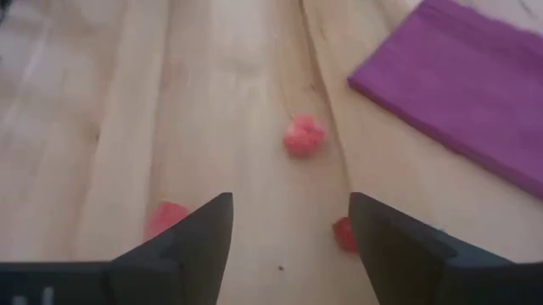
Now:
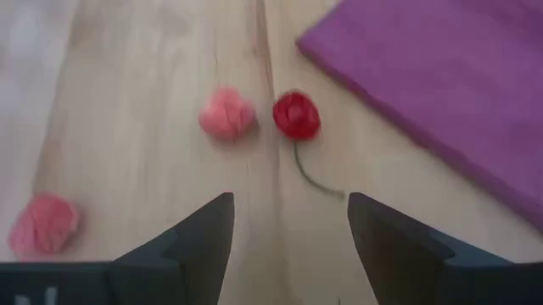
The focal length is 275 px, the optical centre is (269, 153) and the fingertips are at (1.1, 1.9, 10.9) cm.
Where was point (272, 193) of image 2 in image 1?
[341, 197]
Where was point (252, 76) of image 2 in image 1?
[315, 106]
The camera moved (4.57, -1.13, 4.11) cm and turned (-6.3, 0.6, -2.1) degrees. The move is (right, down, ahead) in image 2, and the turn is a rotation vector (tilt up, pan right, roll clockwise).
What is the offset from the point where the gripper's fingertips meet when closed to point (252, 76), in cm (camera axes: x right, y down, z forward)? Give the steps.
In image 1: (315, 106)
Lens distortion: small
Corrected for the turn = (315, 106) rotated by (6.3, -0.6, 2.1) degrees = (315, 76)
Parallax in x = 315 - 252 = 63 px
Pixels from centre = 315 - 269 = 46 px
Depth = (focal length * move right - pixels from centre * move ahead) / parallax = (275 * 4.57 - 46 * 4.11) / 63 = (1256.75 - 189.06) / 63 = 1067.69 / 63 = 16.9 cm
Right of the camera = (x - centre x) * depth / focal length = (252 - 269) * 16.9 / 275 = -1.0 cm
Down from the camera = (y - centre y) * depth / focal length = (76 - 153) * 16.9 / 275 = -4.7 cm
Offset = (right, down, depth) - fingertips = (-1.0, -4.7, 16.9) - (1.1, 1.9, 10.9) = (-2.1, -6.6, 6.0) cm
Would the fingertips close on that exact spot? no
